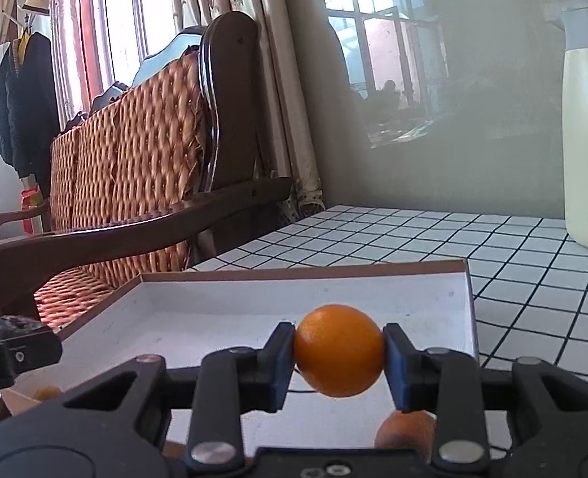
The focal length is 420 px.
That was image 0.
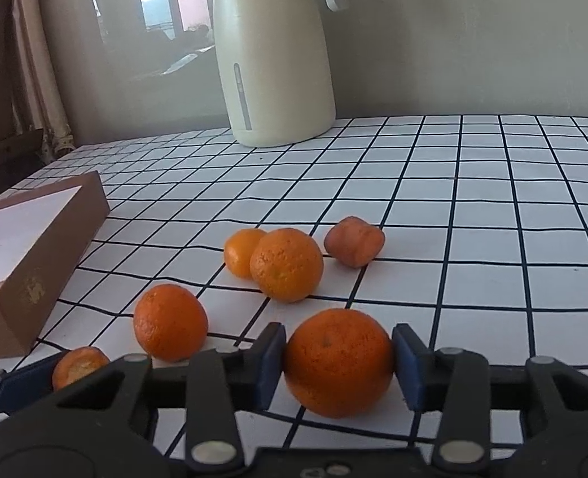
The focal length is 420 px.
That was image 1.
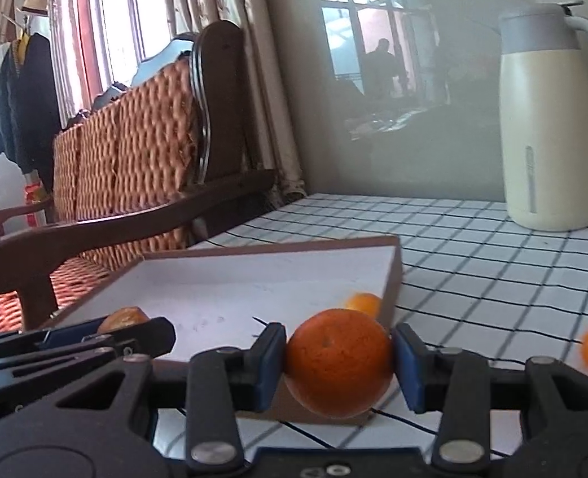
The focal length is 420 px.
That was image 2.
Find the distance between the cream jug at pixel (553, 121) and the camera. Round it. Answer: I'd estimate 39 cm.
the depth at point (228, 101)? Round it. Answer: It's about 84 cm away.
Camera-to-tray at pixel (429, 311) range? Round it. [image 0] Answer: It's 33 cm away.
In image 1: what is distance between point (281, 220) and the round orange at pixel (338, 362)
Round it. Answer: Close to 21 cm.
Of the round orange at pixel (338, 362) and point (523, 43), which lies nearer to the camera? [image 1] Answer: The round orange at pixel (338, 362) is closer to the camera.
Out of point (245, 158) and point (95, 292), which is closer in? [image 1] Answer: Closer: point (95, 292)
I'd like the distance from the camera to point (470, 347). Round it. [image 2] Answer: 29 cm, roughly.
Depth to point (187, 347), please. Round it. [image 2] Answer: I'd estimate 38 cm.
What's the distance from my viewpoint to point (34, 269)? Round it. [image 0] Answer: I'd estimate 48 cm.
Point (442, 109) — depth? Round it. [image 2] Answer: Estimated at 63 cm.
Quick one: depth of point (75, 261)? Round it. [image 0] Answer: Around 52 cm.
